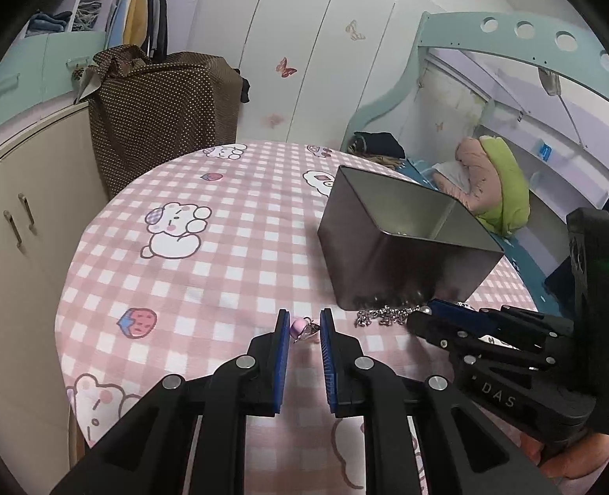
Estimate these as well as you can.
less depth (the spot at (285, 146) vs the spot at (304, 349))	The spot at (304, 349).
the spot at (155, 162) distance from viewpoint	68.6 centimetres.
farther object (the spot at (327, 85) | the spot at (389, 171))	The spot at (327, 85).
